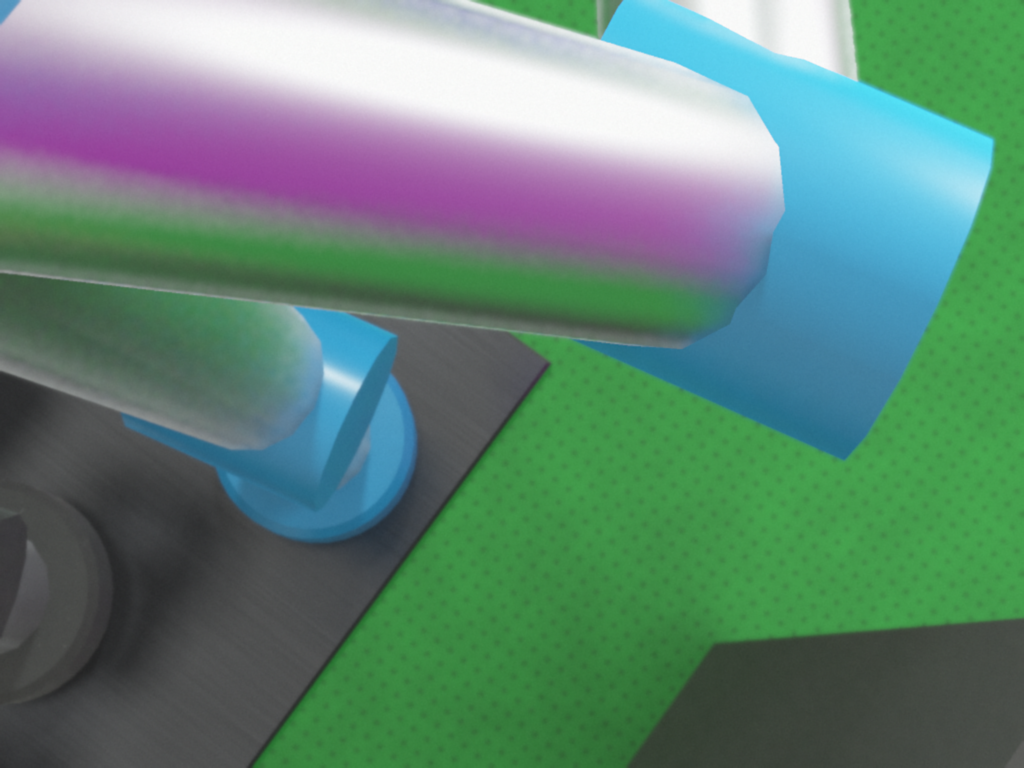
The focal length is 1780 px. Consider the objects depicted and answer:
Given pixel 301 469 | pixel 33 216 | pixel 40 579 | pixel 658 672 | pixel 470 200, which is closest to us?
pixel 33 216

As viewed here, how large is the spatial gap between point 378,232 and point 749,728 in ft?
3.092

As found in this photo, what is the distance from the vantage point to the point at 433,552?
1747 millimetres

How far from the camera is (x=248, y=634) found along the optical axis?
0.796 meters

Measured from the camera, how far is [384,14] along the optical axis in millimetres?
251

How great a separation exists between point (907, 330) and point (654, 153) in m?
0.059

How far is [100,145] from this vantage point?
0.215m

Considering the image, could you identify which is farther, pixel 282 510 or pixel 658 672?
pixel 658 672

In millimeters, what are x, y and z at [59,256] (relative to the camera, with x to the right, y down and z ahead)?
(-58, -16, 227)

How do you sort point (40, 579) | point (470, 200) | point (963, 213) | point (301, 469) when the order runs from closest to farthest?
point (470, 200) → point (963, 213) → point (301, 469) → point (40, 579)

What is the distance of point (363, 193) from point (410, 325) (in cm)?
57.3

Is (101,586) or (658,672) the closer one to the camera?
(101,586)

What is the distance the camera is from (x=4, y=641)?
2.405ft

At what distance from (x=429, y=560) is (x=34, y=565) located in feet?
3.319

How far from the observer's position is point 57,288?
298mm

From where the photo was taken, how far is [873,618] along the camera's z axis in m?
1.737

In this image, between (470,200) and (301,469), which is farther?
(301,469)

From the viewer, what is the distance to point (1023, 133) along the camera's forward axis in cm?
181.2

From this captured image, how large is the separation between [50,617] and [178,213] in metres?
0.569

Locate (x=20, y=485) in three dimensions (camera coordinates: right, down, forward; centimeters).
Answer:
(-21.3, 4.4, 77.4)

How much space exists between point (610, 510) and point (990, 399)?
39.4 centimetres

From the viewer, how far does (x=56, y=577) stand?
76.5 centimetres

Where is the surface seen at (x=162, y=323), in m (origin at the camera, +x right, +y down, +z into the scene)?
(-0.072, -0.012, 0.365)
